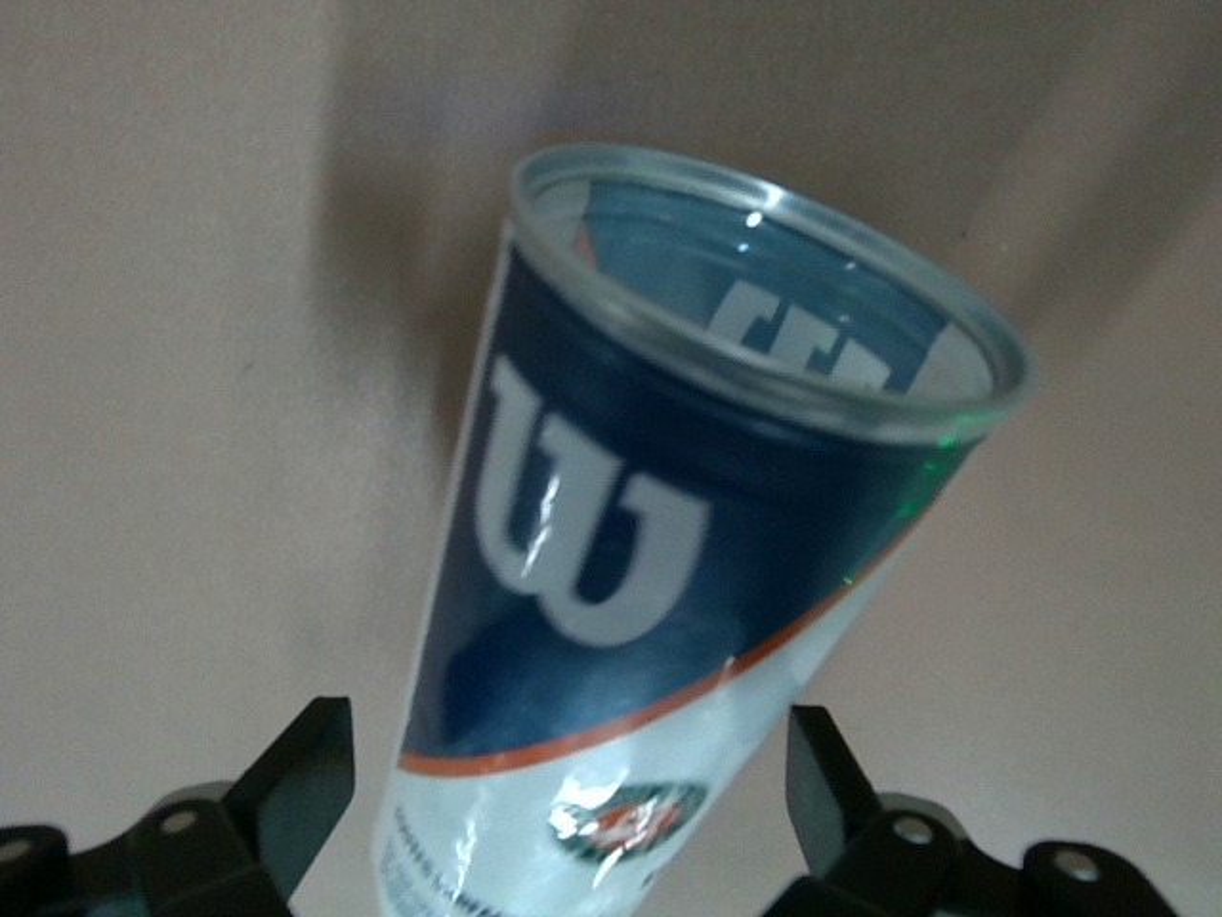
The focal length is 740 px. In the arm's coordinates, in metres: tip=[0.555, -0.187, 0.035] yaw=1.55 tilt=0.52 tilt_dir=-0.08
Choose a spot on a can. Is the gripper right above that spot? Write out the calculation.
Can: pixel (728, 396)
Spot straight below the gripper: (570, 746)
Offset right in the picture ≈ 0.026 m
Offset up in the picture ≈ 0.103 m
Picture right, in the arm's axes = (cos(yaw), sin(yaw)) = (cos(1.55), sin(1.55)) = (0.021, 1.000)
Picture up, in the arm's axes = (-sin(yaw), cos(yaw)) = (-1.000, 0.021)
Move = offset right × picture right + offset up × picture up = 0.026 × (0.021, 1.000) + 0.103 × (-1.000, 0.021) = (-0.102, 0.028) m
Goal = tip + move = (0.555, -0.187) + (-0.102, 0.028) = (0.453, -0.159) m
Distance to move = √((-0.102)² + 0.028²) = 0.106 m
Lined up (within 0.02 m)? 0.106 ≥ 0.02, so no
